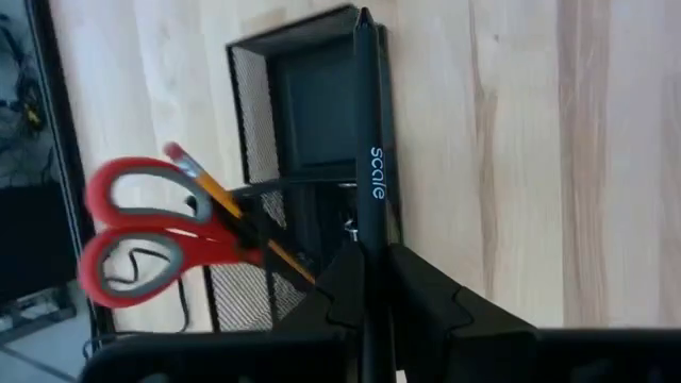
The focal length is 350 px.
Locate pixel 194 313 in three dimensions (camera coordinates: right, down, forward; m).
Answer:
(-0.170, 0.134, 0.390)

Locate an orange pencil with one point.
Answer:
(230,207)

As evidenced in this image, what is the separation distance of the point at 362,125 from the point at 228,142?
246mm

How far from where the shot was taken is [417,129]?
0.239m

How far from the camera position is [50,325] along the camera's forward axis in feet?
7.609

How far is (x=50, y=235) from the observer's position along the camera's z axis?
191.7 cm

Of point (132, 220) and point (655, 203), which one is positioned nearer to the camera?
point (132, 220)

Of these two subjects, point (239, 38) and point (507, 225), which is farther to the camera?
point (239, 38)

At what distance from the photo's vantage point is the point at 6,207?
1.775m

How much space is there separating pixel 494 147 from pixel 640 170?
0.076 m

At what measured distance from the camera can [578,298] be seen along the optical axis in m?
0.211

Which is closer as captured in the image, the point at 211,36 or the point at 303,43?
the point at 303,43

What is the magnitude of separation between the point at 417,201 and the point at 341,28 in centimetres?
13.6

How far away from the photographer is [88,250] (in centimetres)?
15.0

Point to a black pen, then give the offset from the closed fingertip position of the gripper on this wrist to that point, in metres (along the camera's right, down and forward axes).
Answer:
(371, 149), offset (-0.002, -0.033, -0.006)

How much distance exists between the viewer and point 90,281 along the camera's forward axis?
0.148 meters

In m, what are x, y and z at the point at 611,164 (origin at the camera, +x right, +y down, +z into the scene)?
(0.151, -0.018, 0.192)

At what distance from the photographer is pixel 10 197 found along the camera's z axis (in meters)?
1.789
